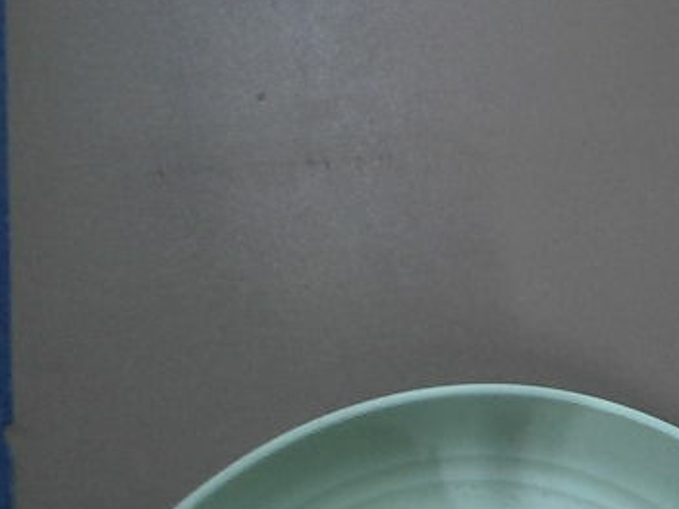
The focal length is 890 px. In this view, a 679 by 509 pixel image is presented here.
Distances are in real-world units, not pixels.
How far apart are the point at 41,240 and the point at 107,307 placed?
2.6 cm

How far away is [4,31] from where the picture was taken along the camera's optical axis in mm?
270

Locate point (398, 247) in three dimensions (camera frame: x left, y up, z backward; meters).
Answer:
(-0.017, 0.002, -0.260)

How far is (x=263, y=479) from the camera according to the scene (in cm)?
21.3

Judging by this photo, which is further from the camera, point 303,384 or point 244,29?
point 244,29

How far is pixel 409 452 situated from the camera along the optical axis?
225mm

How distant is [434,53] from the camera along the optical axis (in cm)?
27.9

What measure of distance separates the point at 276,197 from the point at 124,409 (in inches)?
2.83

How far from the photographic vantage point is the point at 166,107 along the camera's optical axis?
26.7 centimetres

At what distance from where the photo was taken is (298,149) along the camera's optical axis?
0.266 meters

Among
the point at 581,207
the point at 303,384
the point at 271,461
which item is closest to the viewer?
the point at 271,461

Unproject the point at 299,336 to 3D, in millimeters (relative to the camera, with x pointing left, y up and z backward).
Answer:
(11, -23, -250)

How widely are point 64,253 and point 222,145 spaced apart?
2.09 inches

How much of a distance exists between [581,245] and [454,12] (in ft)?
0.280

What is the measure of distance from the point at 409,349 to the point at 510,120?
0.262 ft

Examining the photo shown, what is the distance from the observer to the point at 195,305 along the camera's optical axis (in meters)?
0.251

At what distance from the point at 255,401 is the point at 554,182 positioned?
111 millimetres

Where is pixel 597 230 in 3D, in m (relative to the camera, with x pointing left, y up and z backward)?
(-0.078, 0.007, -0.266)

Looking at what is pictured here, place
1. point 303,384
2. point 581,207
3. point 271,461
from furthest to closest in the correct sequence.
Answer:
point 581,207, point 303,384, point 271,461

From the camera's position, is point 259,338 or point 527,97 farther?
point 527,97

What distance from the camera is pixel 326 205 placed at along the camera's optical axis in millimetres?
262

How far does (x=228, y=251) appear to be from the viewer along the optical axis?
0.256 meters
